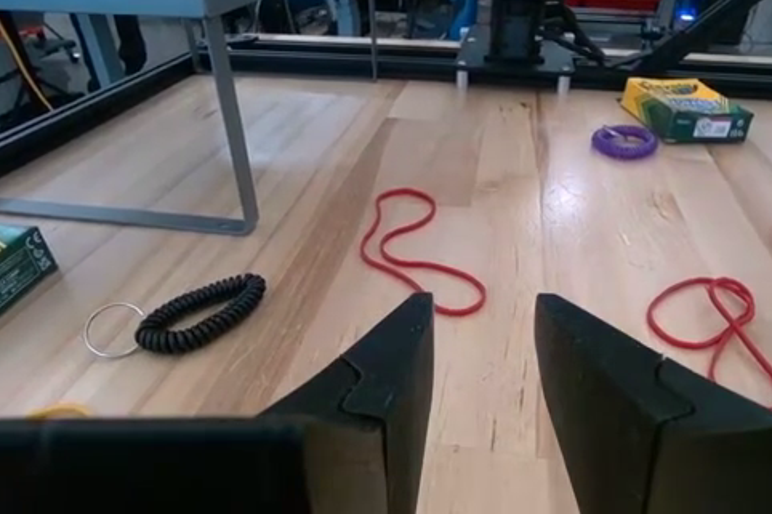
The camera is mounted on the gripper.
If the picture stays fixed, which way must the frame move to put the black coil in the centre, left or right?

Left.

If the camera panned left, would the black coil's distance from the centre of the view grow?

No.

